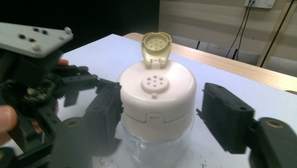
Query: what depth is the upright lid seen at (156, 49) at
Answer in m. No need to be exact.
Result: The range from the camera to the upright lid seen at (156, 49) is 0.17 m.
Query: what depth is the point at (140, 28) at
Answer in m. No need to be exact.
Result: The range from the camera to the point at (140, 28) is 1.13 m.
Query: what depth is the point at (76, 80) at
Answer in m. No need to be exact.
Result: The range from the camera to the point at (76, 80) is 0.19 m.
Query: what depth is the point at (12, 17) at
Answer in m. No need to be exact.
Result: The range from the camera to the point at (12, 17) is 0.61 m.
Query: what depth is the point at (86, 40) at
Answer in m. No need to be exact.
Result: The range from the camera to the point at (86, 40) is 0.86 m.
